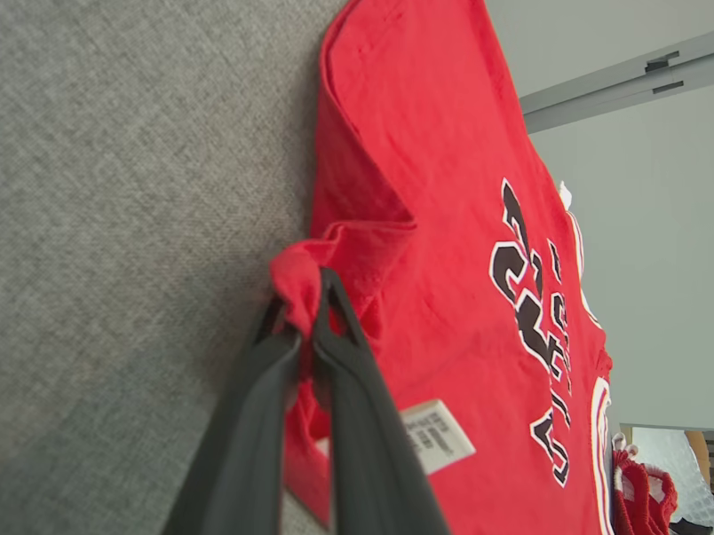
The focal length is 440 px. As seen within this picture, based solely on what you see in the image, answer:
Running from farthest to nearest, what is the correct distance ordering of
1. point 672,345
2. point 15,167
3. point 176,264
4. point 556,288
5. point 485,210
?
point 672,345
point 556,288
point 485,210
point 176,264
point 15,167

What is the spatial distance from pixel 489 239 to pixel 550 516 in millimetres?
147

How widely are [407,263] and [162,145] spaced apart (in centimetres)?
9.3

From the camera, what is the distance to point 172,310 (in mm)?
86

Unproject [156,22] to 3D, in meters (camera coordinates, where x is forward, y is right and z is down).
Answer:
(0.086, -0.042, -0.053)

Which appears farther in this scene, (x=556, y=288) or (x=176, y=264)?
(x=556, y=288)

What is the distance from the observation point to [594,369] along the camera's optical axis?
392mm

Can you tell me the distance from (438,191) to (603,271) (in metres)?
0.782

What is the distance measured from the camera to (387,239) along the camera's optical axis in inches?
4.80

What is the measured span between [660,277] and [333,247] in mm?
881

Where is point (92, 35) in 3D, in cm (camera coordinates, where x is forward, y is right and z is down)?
(7.5, -5.0, -4.5)

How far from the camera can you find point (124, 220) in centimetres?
7.9

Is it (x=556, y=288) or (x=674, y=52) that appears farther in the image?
(x=674, y=52)

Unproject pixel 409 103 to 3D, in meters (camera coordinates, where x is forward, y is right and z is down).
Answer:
(0.174, 0.020, -0.064)

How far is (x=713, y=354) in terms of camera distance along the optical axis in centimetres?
90.8

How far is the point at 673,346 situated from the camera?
926 millimetres

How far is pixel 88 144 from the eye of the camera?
7.3cm

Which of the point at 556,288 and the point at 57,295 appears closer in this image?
the point at 57,295

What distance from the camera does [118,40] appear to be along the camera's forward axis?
0.079 meters

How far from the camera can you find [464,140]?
213mm

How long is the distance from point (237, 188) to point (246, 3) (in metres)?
0.051

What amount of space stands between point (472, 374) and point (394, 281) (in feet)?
0.218

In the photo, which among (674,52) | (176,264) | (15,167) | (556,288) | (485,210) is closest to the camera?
(15,167)
